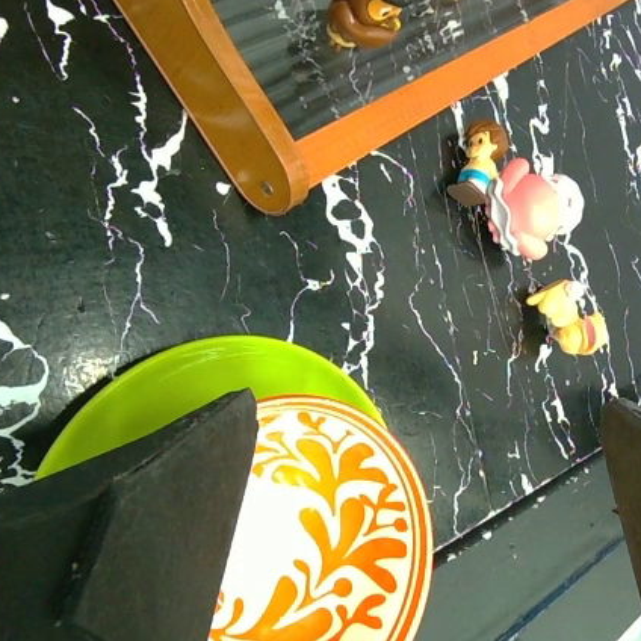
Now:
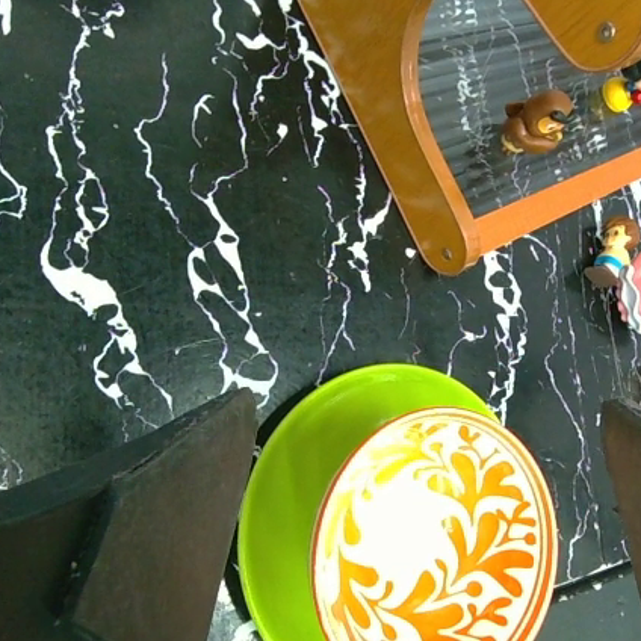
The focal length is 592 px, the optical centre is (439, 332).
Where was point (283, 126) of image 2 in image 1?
[0, 19]
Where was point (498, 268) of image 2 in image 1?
[341, 196]
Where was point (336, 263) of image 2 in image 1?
[117, 213]
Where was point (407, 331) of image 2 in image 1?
[230, 290]
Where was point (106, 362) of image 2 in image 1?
out of view
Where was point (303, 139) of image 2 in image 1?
[37, 39]
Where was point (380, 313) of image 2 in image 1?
[190, 272]
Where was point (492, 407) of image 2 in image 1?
[349, 365]
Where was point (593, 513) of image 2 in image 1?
[477, 460]
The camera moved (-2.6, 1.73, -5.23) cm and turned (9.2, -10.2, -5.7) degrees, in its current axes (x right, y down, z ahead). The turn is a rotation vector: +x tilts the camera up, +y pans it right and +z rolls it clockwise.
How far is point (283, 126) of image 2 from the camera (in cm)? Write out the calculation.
In image 1: (0, 19)
Lens distortion: small
Corrected for the turn = (0, 19) rotated by (-9.2, 10.2, 5.7) degrees = (190, 125)
Disparity in x = 190 - 283 = -93 px
Pixels from centre = 190 - 439 = -249 px
Depth = (focal length * move right - pixels from centre * move ahead) / disparity = (592 * (-2.6) - (-249) * (-5.23)) / (-93) = (-1539.2 - 1302.27) / (-93) = -2841.47 / (-93) = 30.6 cm
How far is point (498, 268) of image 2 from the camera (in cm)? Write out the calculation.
In image 1: (341, 196)
Lens distortion: small
Corrected for the turn = (341, 196) rotated by (-9.2, 10.2, 5.7) degrees = (457, 291)
Disparity in x = 457 - 498 = -41 px
Pixels from centre = 457 - 439 = 18 px
Depth = (focal length * move right - pixels from centre * move ahead) / disparity = (592 * (-2.6) - 18 * (-5.23)) / (-41) = (-1539.2 - (-94.14)) / (-41) = -1445.06 / (-41) = 35.2 cm
